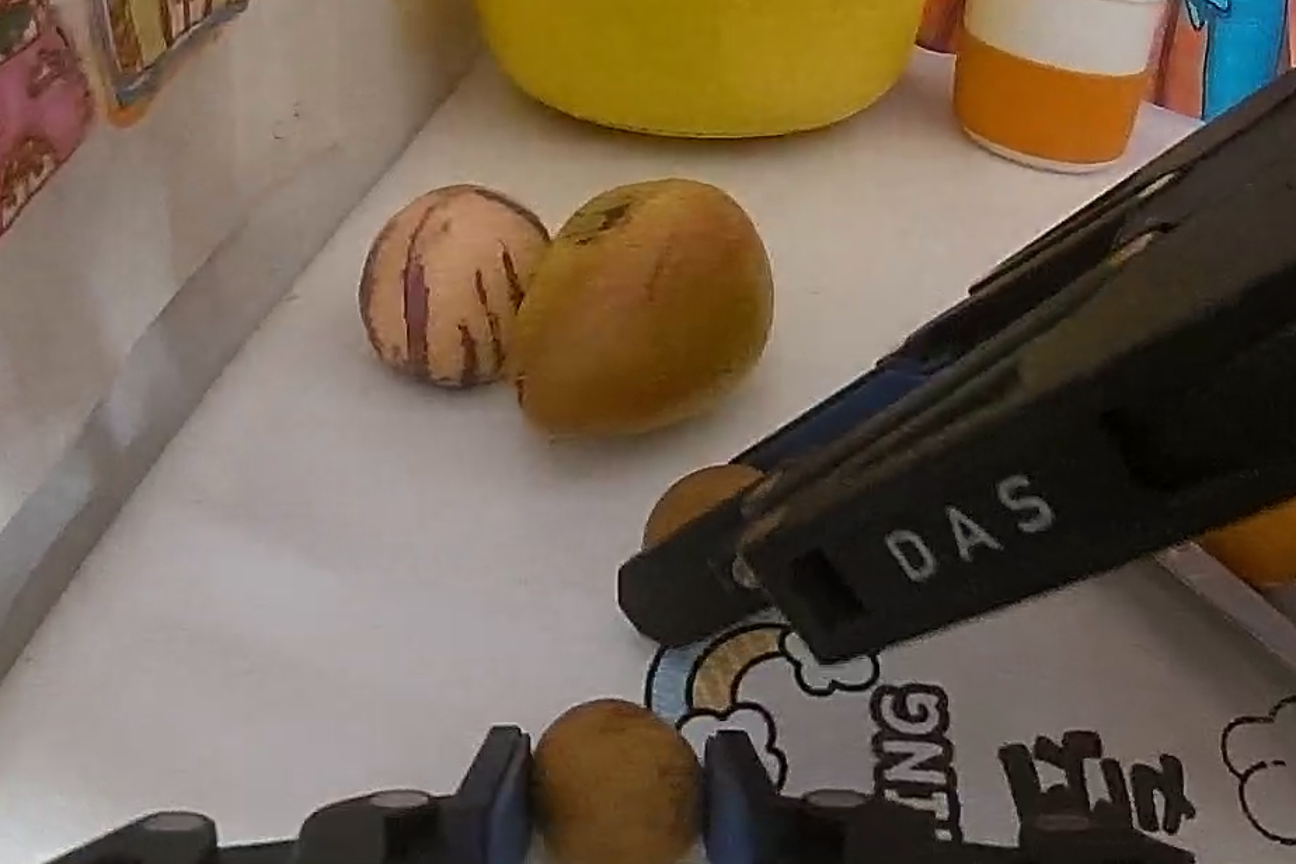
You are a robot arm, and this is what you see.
(1) Which is closer to where the photo was taken from, the yellow-brown pear seen at 643,314 or the yellow bowl? Use a full sentence.
Solution: Of the yellow-brown pear seen at 643,314 and the yellow bowl, the shallower in depth is the yellow-brown pear.
(2) What's the camera depth reading for the striped round fruit seen at 455,257? Use a full sentence.
Solution: The z-distance from the camera to the striped round fruit seen at 455,257 is 22.6 cm.
(3) how wide the yellow-brown pear seen at 643,314 is? Use a full sentence.
Solution: Measured across, the yellow-brown pear seen at 643,314 comes to 5.5 cm.
